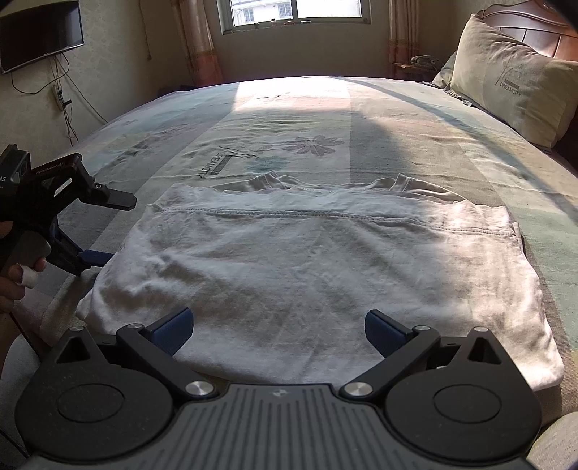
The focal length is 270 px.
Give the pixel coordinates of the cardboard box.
This photo doesn't show any cardboard box.
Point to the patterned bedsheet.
(x=325, y=119)
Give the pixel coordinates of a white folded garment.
(x=318, y=267)
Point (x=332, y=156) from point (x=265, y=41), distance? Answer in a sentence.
They're about 237.2 centimetres apart.
